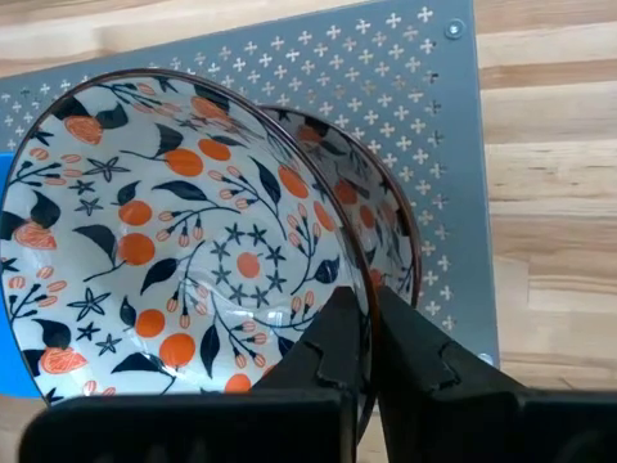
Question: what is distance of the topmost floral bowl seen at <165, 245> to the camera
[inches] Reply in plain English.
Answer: Estimated at 6.2 inches.

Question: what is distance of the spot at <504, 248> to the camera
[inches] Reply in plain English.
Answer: Estimated at 13.2 inches.

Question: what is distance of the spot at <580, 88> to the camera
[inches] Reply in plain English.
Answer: Estimated at 12.3 inches.

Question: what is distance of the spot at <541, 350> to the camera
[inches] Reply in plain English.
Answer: Estimated at 13.0 inches.

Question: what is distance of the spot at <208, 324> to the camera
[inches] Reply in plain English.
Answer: Estimated at 6.1 inches.

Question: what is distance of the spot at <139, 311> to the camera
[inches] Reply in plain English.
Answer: Estimated at 6.2 inches.

